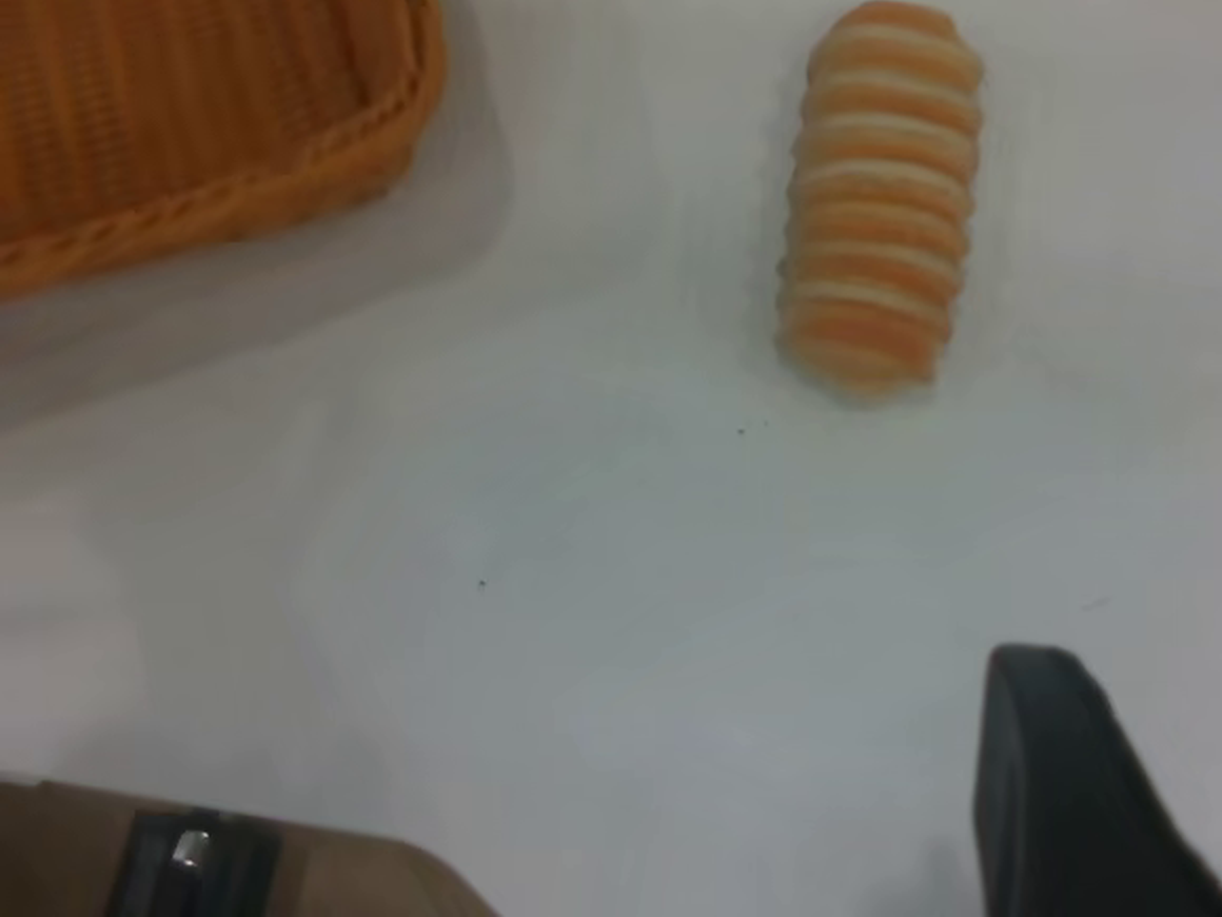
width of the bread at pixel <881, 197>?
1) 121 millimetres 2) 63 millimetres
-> 2) 63 millimetres
